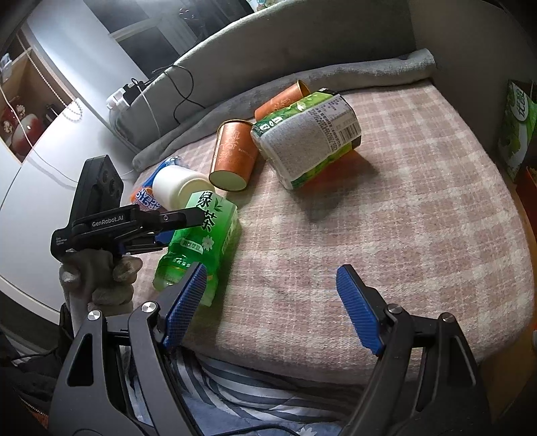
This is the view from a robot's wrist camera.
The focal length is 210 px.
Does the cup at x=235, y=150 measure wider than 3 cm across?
yes

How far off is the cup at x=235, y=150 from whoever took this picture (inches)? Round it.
10 in

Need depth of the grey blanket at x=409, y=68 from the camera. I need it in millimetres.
215 mm

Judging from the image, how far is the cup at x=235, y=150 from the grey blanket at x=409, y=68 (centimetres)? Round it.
31 cm

